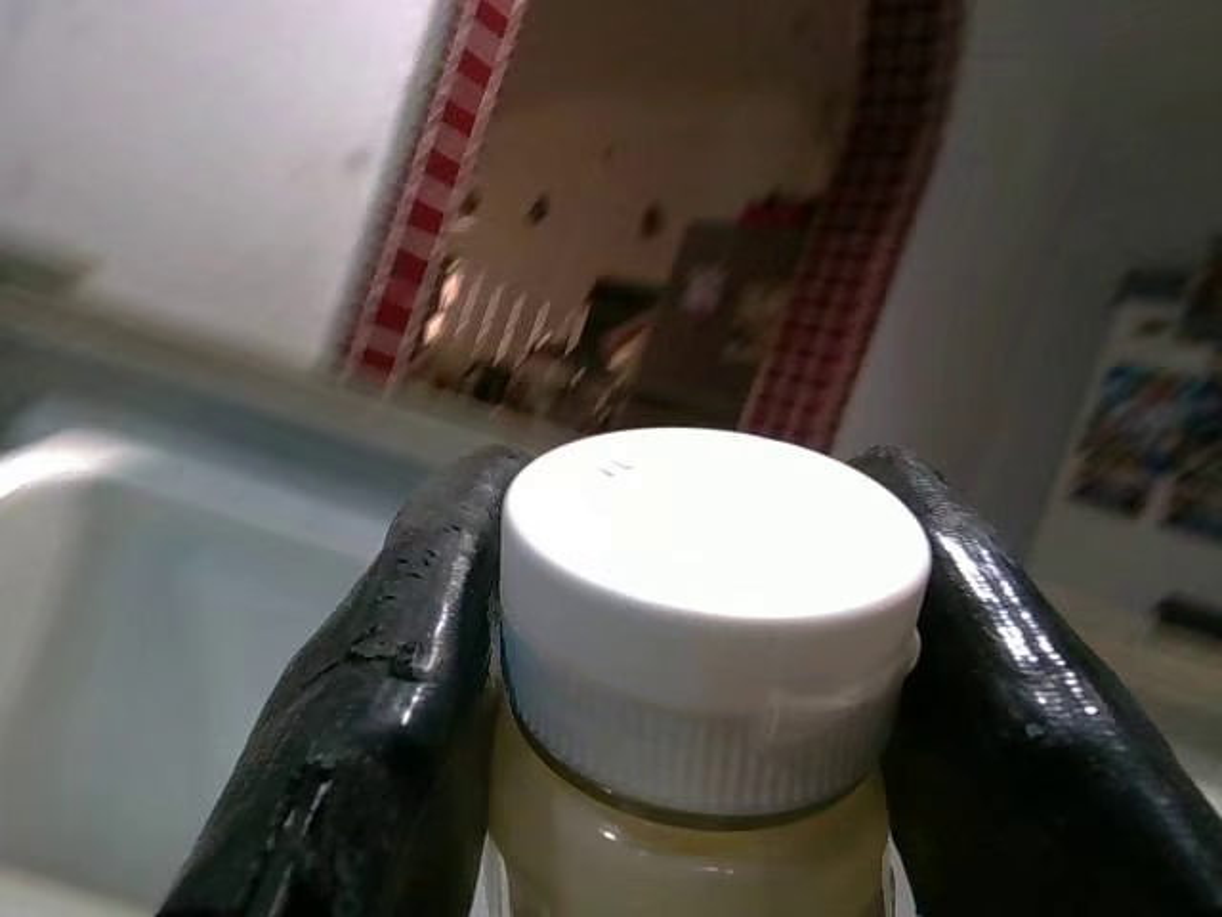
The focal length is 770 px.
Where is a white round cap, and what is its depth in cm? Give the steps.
Pixel: (715, 587)
Edge pixels: (503, 602), (915, 643)
Span in pixels = √((915 − 503)² + (643 − 602)²) = 414 px
Real span ≈ 3.3 cm
Distance from the camera = focal length × real span ÷ span in pixels = 770 × 3.3 ÷ 414 = 6.1 cm
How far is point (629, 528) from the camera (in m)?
0.064
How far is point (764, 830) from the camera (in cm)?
6.0
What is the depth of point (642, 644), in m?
0.055
